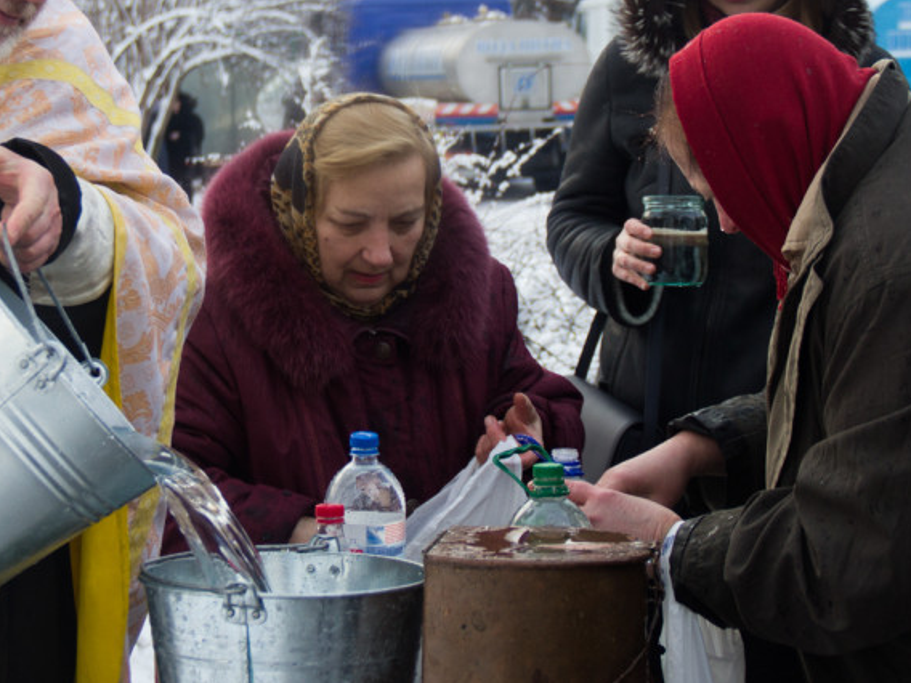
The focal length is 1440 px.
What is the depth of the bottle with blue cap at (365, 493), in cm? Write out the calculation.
Edge pixels: (349, 436), (403, 552)
Actual size ≈ 23.3 cm
Size in pixels = √((403 − 349)² + (552 − 436)²) = 128 px
Depth = focal length × actual size / size in pixels = 1440 × 23.3 / 128 = 262.1 cm
